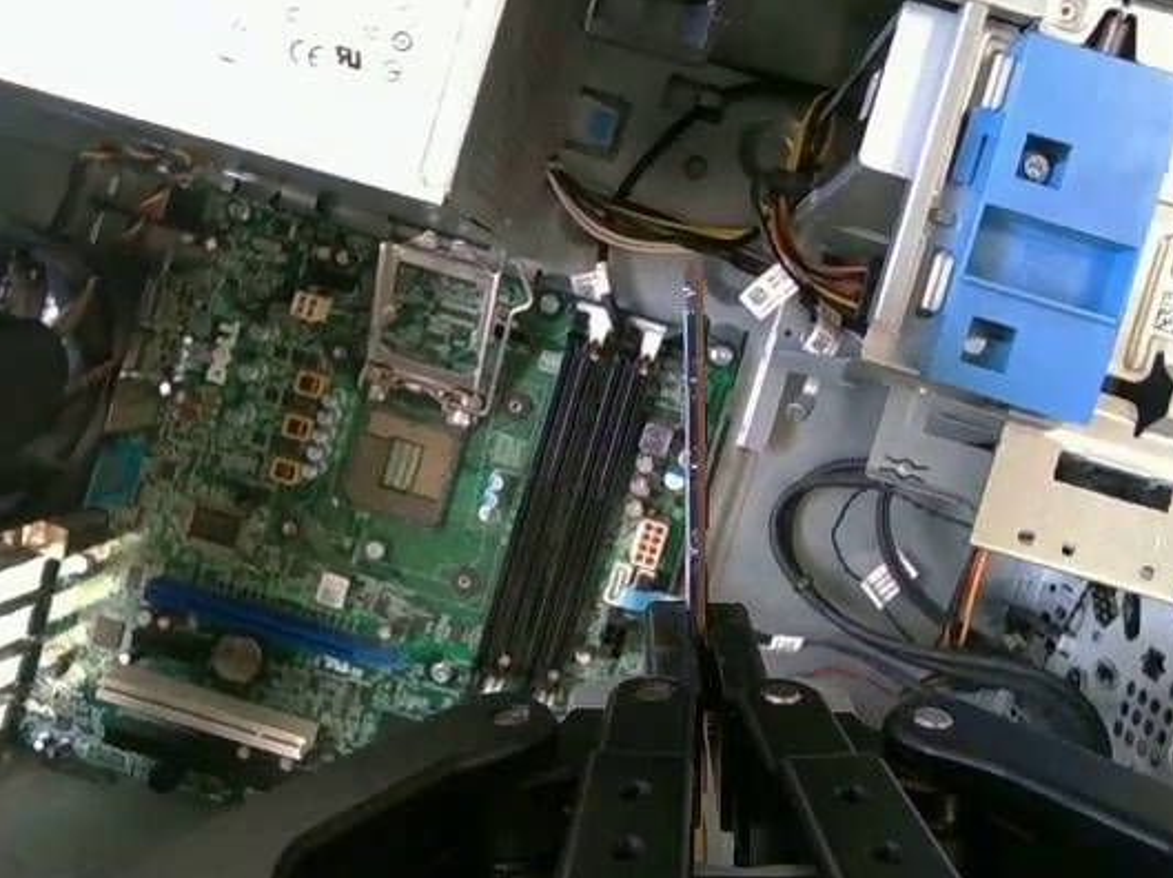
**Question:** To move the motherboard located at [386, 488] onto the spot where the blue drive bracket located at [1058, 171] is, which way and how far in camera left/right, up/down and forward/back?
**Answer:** 19.8 cm right, then 9.5 cm up, then 15.6 cm back

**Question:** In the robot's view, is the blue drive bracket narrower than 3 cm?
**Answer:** no

